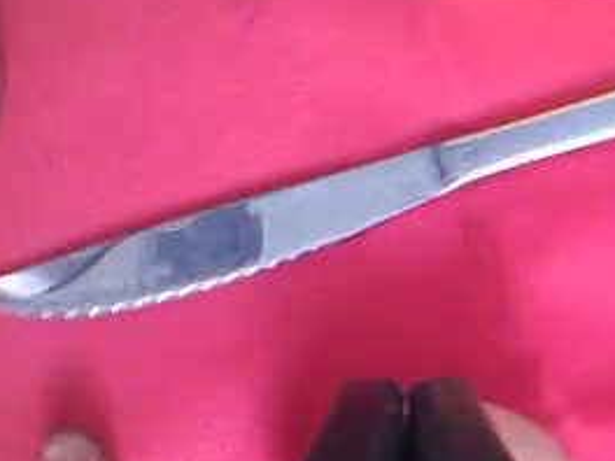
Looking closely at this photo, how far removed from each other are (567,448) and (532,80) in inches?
3.20

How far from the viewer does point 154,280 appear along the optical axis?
25.1 centimetres

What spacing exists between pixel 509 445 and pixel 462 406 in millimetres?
114

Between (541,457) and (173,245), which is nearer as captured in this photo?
(541,457)

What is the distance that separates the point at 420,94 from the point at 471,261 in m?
0.04

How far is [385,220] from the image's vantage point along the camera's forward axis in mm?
251

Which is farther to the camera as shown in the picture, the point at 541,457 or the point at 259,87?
the point at 259,87

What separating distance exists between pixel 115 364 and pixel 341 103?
7.5cm

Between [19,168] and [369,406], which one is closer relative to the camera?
[369,406]

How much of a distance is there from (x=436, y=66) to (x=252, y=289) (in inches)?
2.57

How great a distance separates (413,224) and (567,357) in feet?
0.14

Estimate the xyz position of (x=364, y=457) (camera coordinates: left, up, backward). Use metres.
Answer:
(-0.005, -0.019, -0.099)

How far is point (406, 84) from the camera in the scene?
258 millimetres

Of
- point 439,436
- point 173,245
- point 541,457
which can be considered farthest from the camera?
point 173,245

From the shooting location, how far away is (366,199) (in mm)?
251

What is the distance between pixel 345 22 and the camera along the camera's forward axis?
0.862ft

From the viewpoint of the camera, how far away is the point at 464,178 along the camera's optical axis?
0.821 ft

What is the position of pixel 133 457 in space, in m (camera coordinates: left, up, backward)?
(0.035, -0.046, -0.244)

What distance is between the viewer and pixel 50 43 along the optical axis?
0.27 meters

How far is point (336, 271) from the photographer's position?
249 millimetres

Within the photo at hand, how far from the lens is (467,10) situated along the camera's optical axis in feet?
0.86

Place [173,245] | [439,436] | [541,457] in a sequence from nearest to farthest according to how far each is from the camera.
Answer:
[439,436], [541,457], [173,245]

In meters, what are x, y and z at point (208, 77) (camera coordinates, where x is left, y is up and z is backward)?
(0.023, 0.035, -0.262)
